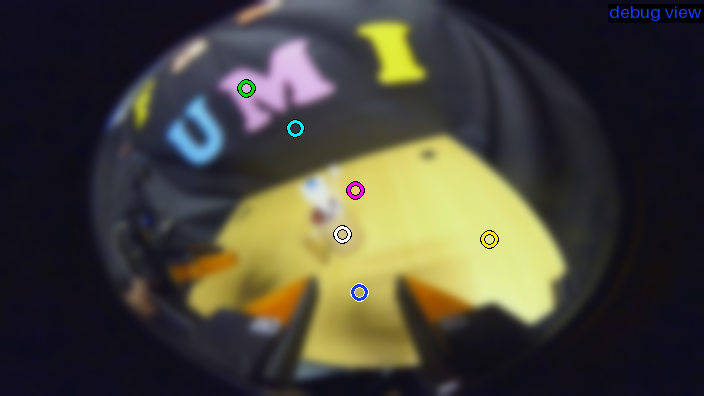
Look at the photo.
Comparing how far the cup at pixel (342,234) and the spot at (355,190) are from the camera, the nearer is the cup at pixel (342,234).
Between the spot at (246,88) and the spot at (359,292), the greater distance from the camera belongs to the spot at (246,88).
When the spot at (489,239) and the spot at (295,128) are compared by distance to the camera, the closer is the spot at (489,239).
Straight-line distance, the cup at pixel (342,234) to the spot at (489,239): 29.5 cm.
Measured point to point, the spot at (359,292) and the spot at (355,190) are 35.9 cm apart.
